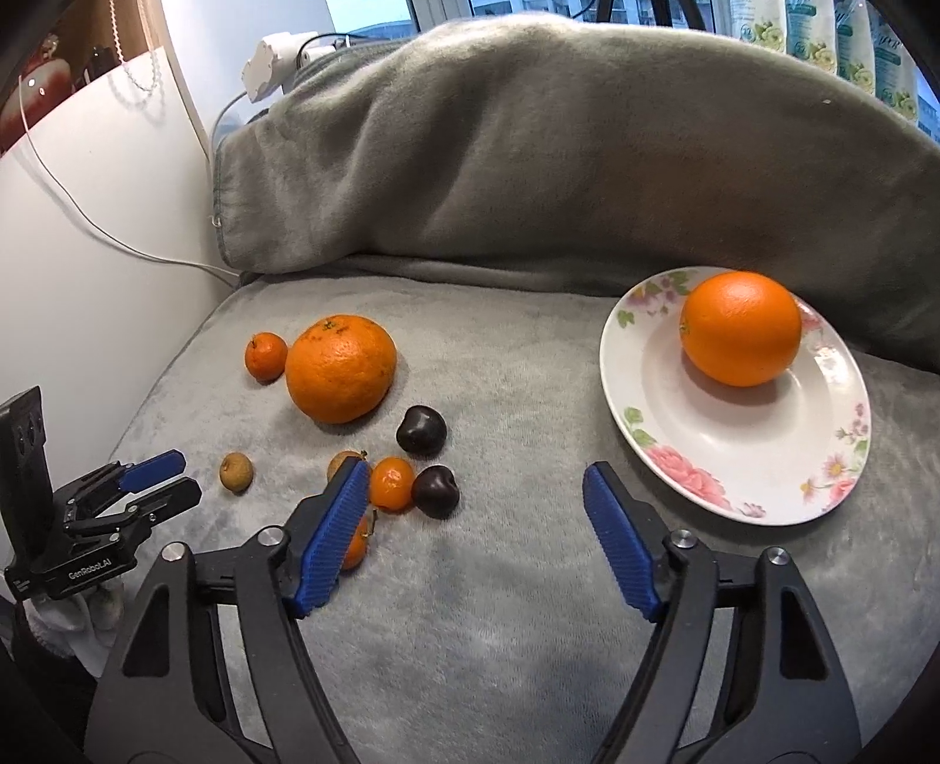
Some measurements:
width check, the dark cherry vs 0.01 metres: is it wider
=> Yes
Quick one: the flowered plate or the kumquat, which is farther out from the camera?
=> The kumquat
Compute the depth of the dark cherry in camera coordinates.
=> 0.17 metres
